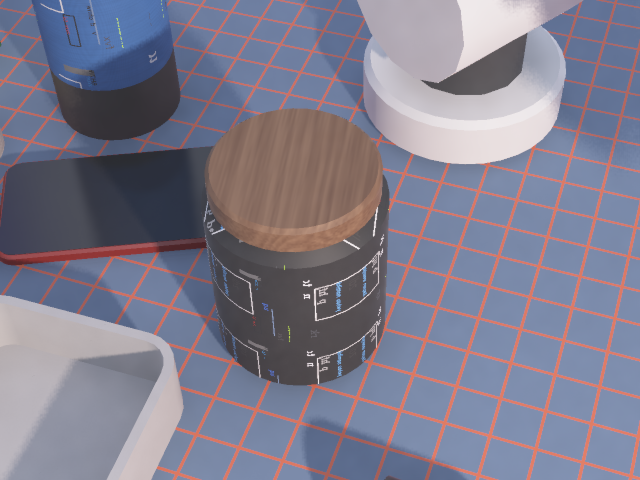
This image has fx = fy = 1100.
[INFO] the phone at [103, 206] / the jar at [297, 244] distance: 19.4 centimetres
[INFO] the jar max extent: 13.6 centimetres
[INFO] farther object (the jar | the phone): the phone
[INFO] estimated width of the jar: 8.4 centimetres
